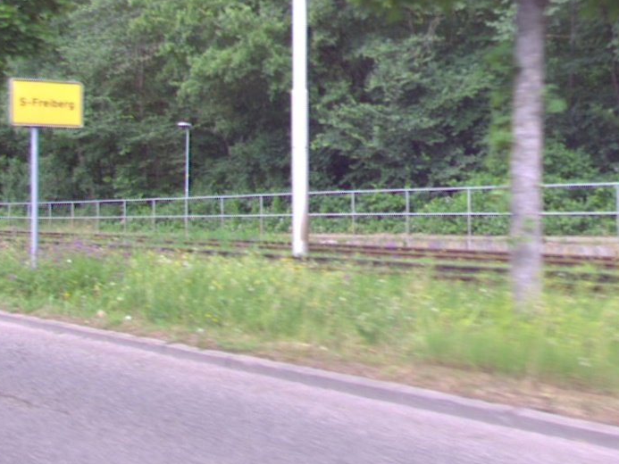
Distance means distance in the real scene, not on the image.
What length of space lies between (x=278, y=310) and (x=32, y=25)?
11.7 metres

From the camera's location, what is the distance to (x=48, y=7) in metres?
17.6

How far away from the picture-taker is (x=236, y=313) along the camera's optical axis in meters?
9.08

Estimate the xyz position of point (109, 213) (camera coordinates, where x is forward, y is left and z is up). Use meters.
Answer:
(42.02, 8.82, 0.85)

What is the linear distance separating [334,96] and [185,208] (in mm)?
9504

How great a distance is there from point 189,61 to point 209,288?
21344 mm

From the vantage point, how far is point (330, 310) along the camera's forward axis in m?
8.81

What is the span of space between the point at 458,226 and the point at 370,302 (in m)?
15.2

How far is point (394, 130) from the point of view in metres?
25.6

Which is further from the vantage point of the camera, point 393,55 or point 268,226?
point 268,226

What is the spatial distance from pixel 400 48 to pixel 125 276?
15779 mm

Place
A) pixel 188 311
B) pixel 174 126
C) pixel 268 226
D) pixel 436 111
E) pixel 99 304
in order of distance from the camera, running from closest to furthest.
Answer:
pixel 188 311 → pixel 99 304 → pixel 436 111 → pixel 268 226 → pixel 174 126

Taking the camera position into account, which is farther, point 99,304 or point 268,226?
point 268,226

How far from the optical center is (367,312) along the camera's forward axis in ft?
26.6

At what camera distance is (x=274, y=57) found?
89.6ft

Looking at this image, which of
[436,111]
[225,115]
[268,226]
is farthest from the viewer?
[225,115]

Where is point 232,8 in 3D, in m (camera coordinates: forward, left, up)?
(29.05, 2.38, 7.00)

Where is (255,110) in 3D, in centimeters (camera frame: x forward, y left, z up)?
(3357, 190, 442)

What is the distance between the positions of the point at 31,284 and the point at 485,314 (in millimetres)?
6739

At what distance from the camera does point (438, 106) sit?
26.8 metres

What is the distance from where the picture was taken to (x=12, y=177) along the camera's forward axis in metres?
49.9

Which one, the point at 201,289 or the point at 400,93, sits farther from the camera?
the point at 400,93

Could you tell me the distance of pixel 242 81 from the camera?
2750 centimetres
